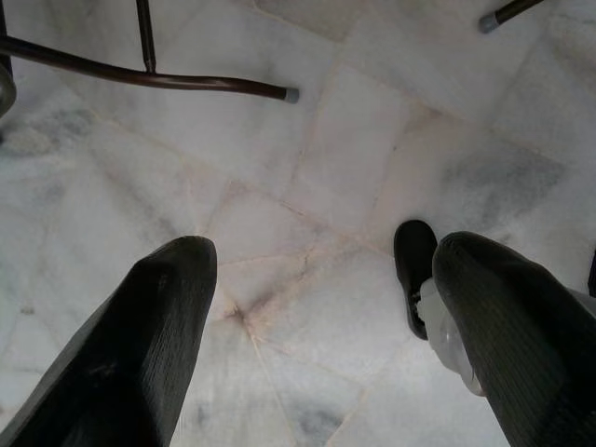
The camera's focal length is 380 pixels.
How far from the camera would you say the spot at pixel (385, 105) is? Roughly 66.1 centimeters.
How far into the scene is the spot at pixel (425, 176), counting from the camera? Looks like 64.9 centimeters.
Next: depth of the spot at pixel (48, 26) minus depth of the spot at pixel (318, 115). Something like 13.9 centimeters.
